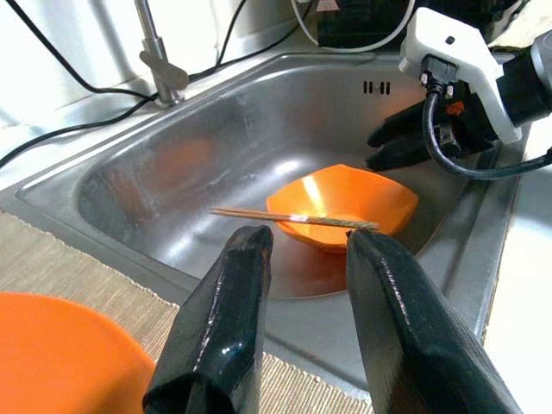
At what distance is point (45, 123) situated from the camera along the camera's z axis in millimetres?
435

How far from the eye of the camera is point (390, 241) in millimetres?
86

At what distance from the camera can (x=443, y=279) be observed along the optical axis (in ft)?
0.623

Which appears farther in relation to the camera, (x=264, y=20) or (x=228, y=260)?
(x=264, y=20)

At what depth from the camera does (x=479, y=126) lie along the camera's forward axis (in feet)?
0.807

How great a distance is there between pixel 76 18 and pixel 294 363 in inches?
19.38

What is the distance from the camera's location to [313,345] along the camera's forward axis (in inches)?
6.63

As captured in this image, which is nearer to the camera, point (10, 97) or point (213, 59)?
point (10, 97)

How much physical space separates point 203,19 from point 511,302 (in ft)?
2.016

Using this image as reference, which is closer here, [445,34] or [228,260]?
[228,260]

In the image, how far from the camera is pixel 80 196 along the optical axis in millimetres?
344

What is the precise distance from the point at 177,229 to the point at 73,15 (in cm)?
30.2

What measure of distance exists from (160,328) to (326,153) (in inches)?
19.89

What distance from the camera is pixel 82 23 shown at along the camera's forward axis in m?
0.444

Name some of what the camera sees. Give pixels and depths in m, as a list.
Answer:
- chopstick [293, 218]: 0.477 m
- orange bowl [345, 208]: 0.526 m

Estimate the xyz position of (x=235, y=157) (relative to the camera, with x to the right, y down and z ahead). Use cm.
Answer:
(-6.9, -8.3, 56.6)

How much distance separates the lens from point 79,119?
46.0 cm

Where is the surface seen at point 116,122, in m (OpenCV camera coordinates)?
(-0.224, -0.120, 0.482)
